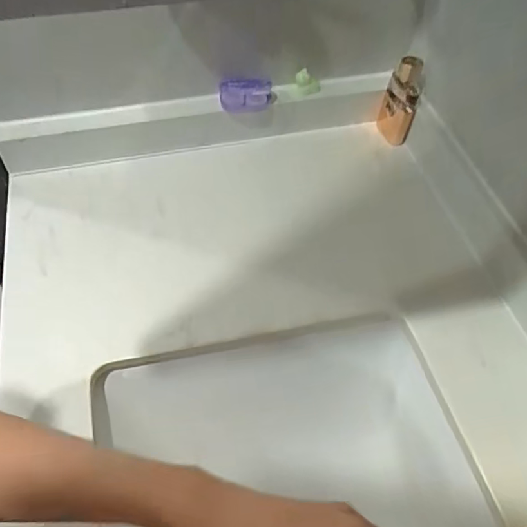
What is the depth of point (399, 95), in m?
0.595
